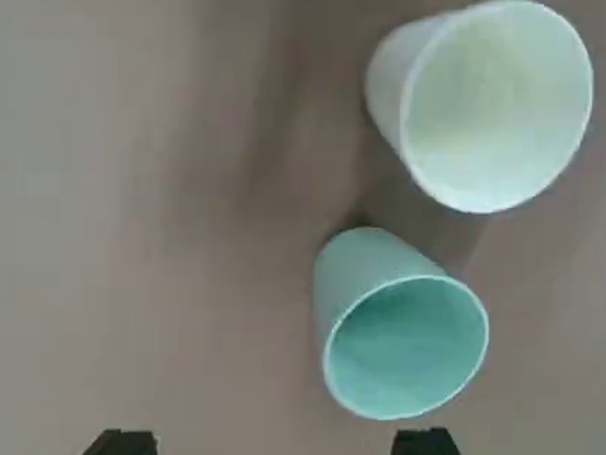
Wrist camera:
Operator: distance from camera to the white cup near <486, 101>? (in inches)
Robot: 10.7
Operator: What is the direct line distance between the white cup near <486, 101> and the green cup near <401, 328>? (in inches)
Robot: 4.9
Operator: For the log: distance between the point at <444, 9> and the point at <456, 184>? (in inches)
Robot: 3.6
